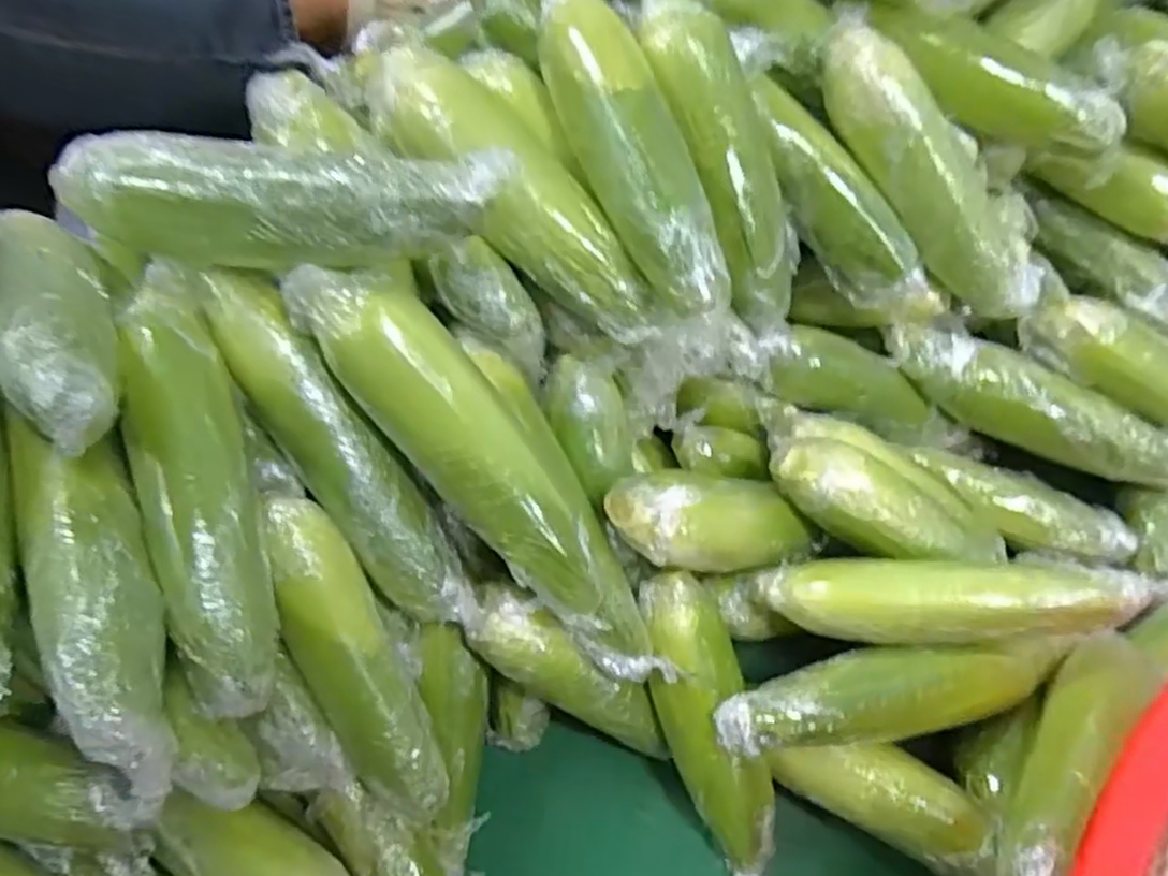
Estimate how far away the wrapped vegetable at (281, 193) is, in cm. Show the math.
Edges: (52, 190), (484, 216)
Real span ≈ 20.2 cm
Apparent span = √((484 − 52)² + (216 − 190)²) = 433 px
Focal length ≈ 790 px
Depth = focal length × real span / apparent span = 790 × 20.2 / 433 = 36.9 cm
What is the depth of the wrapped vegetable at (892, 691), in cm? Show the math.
Edges: (715, 712), (1045, 680)
Real span ≈ 20.6 cm
Apparent span = √((1045 − 715)² + (712 − 680)²) = 332 px
Depth = focal length × real span / apparent span = 790 × 20.6 / 332 = 49.0 cm
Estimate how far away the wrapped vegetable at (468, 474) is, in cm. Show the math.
Edges: (288, 272), (656, 664)
Real span ≈ 29.0 cm
Apparent span = √((656 − 288)² + (664 − 272)²) = 538 px
Depth = focal length × real span / apparent span = 790 × 29.0 / 538 = 42.6 cm
